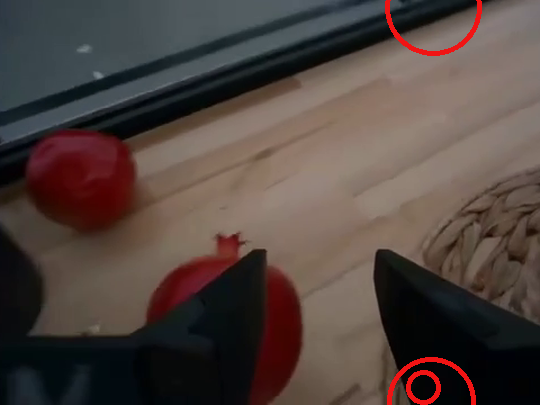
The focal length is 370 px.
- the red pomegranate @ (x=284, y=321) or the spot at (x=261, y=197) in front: red pomegranate @ (x=284, y=321)
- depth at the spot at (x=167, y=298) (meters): 0.16
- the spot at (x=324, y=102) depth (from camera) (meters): 0.31
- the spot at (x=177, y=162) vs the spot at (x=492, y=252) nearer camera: spot at (x=492, y=252)
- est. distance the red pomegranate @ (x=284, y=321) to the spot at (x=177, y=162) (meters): 0.16
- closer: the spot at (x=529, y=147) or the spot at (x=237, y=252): spot at (x=237, y=252)
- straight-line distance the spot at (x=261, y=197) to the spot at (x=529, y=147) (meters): 0.23
